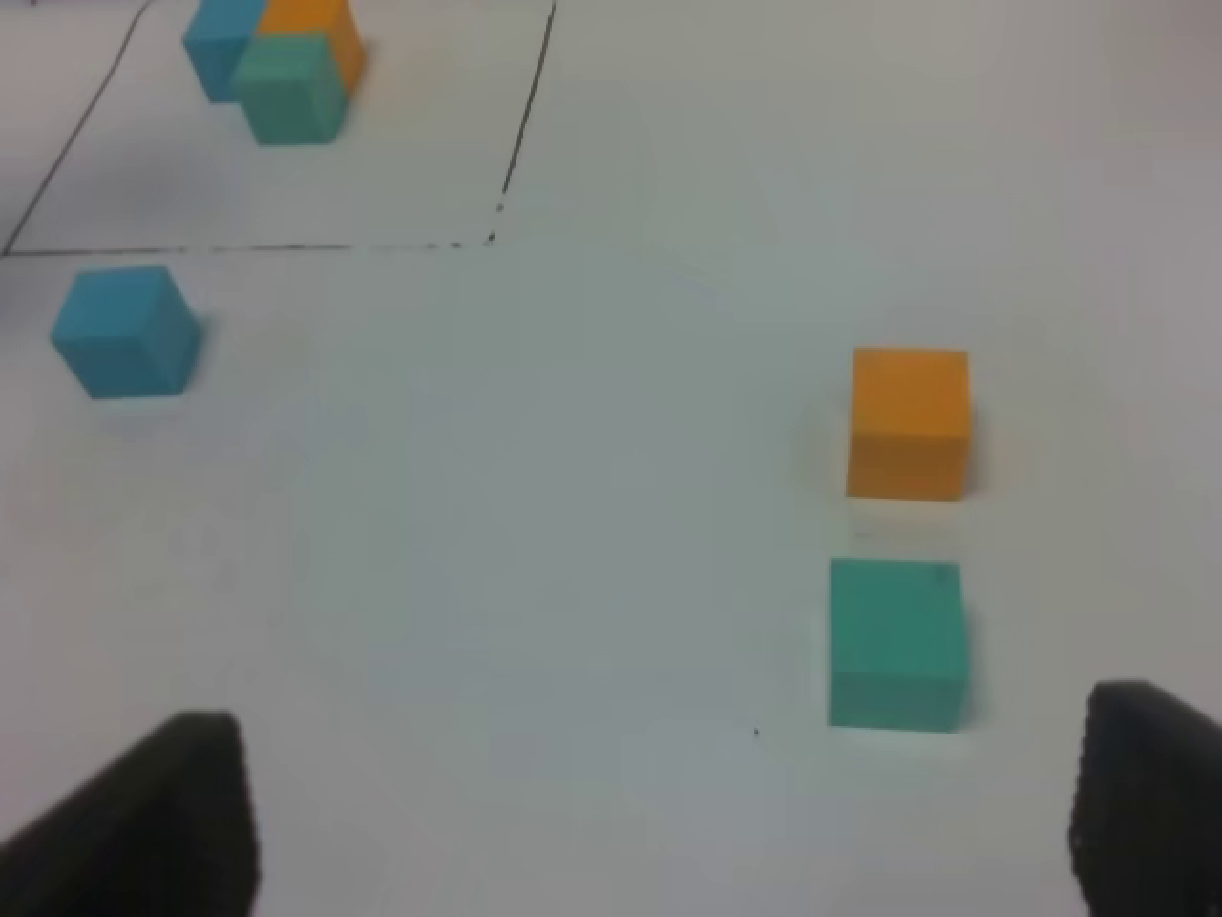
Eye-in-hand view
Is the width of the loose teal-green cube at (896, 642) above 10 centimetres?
no
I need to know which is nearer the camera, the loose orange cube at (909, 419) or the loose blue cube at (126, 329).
the loose orange cube
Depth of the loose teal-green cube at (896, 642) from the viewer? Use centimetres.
~35.8 centimetres
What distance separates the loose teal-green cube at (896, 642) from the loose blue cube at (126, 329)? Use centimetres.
~32.7 centimetres
